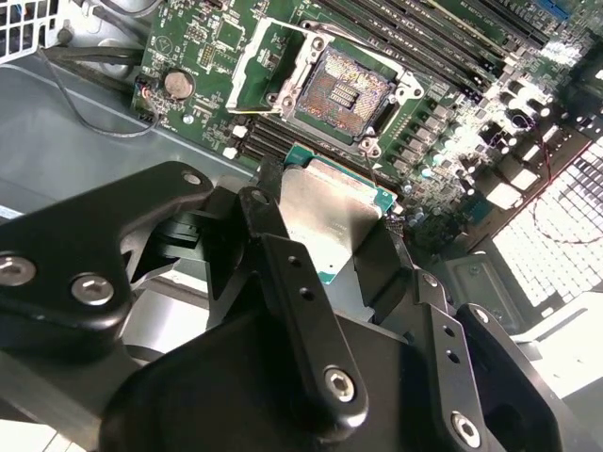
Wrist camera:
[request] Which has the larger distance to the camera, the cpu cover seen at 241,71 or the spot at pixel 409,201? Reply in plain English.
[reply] When the cpu cover seen at 241,71 and the spot at pixel 409,201 are compared by camera distance, the farther is the spot at pixel 409,201.
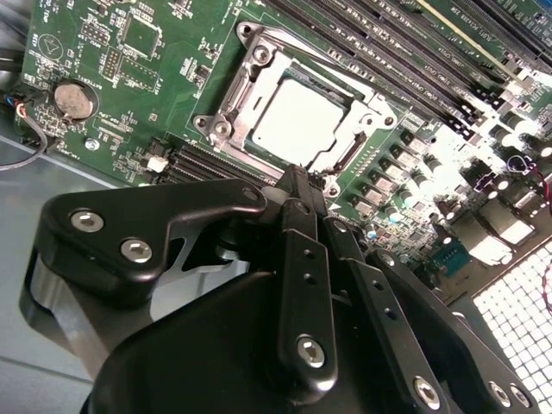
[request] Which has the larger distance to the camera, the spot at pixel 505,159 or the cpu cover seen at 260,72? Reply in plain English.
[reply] When the spot at pixel 505,159 and the cpu cover seen at 260,72 are compared by camera distance, the farther is the spot at pixel 505,159.
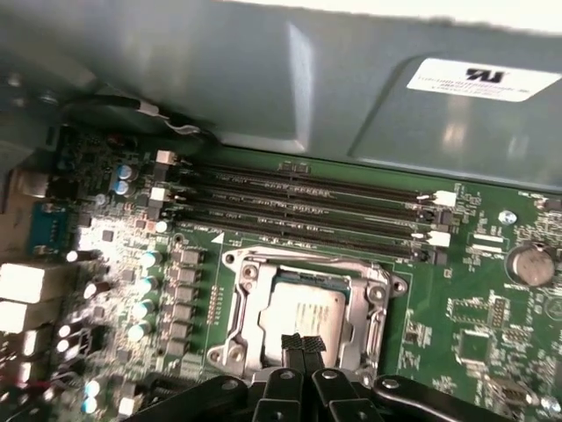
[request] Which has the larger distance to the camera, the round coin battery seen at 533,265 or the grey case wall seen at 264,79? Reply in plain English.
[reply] When the round coin battery seen at 533,265 and the grey case wall seen at 264,79 are compared by camera distance, the farther is the round coin battery.
